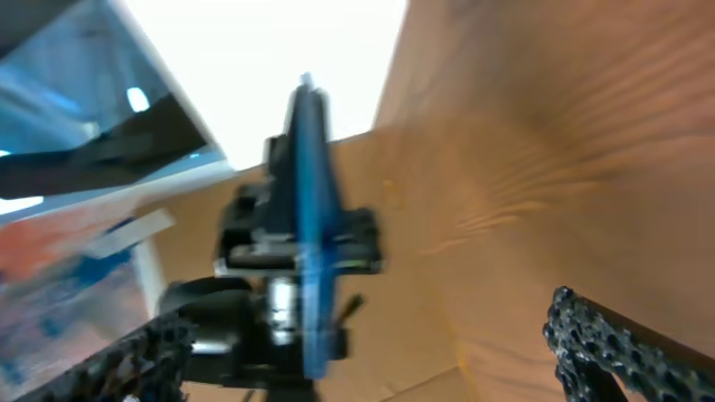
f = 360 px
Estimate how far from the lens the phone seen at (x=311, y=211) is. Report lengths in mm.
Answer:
It's 191 millimetres away.
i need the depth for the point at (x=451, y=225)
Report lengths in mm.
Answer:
Roughly 628 millimetres.
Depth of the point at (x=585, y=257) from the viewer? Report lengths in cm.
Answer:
About 35.0 centimetres.
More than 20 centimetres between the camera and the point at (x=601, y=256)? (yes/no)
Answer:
Yes.
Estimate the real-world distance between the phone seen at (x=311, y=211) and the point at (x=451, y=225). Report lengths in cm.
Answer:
Roughly 47.9 centimetres in a straight line.
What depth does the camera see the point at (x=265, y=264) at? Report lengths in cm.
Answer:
It's about 21.0 centimetres away.
